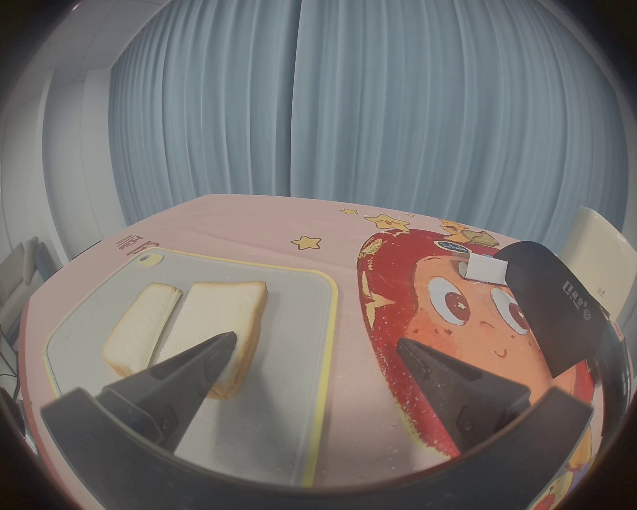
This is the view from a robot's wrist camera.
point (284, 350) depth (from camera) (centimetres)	9.1
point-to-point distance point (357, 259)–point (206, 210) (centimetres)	32.0
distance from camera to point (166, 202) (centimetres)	121.7
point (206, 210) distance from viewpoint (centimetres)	31.4
